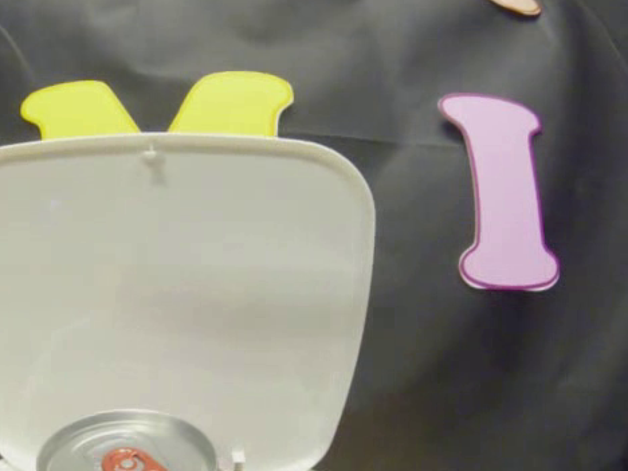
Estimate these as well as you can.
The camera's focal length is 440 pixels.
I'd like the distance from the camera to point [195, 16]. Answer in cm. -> 52.5
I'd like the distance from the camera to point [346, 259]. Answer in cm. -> 18.9
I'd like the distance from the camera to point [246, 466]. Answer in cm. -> 19.4
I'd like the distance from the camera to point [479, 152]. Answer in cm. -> 54.8
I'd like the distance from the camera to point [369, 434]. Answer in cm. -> 53.9
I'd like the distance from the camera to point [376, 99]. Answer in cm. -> 55.6
